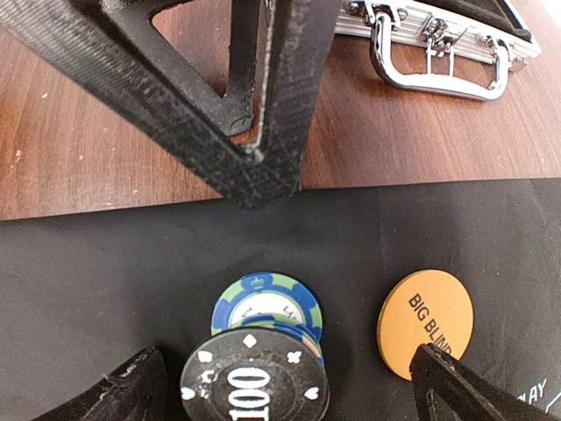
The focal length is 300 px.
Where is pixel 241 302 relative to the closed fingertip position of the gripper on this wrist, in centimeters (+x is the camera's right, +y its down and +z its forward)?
(-1.6, -2.2, 0.6)

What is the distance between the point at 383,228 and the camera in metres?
0.12

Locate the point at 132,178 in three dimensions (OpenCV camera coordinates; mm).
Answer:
(-63, -12, 113)

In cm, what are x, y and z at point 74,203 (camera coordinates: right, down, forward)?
(-9.0, -0.2, 10.6)

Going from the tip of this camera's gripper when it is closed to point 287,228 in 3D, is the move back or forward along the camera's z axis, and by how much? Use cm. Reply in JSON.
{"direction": "forward", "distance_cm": 1.8}

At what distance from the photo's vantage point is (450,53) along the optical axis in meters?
0.15

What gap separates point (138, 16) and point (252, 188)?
8.1 cm

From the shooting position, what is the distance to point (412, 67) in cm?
15.2

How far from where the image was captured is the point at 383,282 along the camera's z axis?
0.11 metres

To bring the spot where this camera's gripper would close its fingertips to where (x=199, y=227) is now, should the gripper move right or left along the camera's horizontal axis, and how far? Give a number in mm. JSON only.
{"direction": "left", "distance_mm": 32}

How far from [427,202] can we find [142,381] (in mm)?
131

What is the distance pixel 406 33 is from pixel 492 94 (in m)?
0.07

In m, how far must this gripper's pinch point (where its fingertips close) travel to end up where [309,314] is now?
0.02

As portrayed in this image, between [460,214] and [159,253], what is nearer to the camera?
[159,253]

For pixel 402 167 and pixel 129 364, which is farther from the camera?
pixel 402 167

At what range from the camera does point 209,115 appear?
4.48 inches

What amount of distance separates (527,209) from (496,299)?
0.194 feet

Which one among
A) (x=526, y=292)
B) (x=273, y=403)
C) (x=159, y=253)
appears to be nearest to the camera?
(x=273, y=403)

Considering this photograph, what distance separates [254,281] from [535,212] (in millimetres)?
164

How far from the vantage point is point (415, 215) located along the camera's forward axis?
121 millimetres

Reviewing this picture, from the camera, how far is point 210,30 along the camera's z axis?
139mm

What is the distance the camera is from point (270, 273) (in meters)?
0.10

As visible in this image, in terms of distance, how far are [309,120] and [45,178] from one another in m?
0.12

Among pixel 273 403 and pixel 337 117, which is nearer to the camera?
pixel 273 403

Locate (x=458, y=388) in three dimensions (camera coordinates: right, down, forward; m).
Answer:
(0.047, 0.049, 0.061)

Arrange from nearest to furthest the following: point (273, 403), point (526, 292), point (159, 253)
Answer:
1. point (273, 403)
2. point (159, 253)
3. point (526, 292)

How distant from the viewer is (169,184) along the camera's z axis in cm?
11.5
